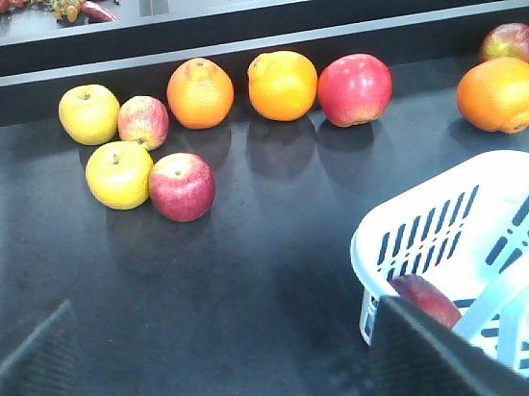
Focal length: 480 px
A grasp on the round dark-red apple at 355,84 requires a jaw opening of about 9.0 cm.
From the camera's viewpoint, the closer of the basket and the round dark-red apple at 355,84 is the basket.
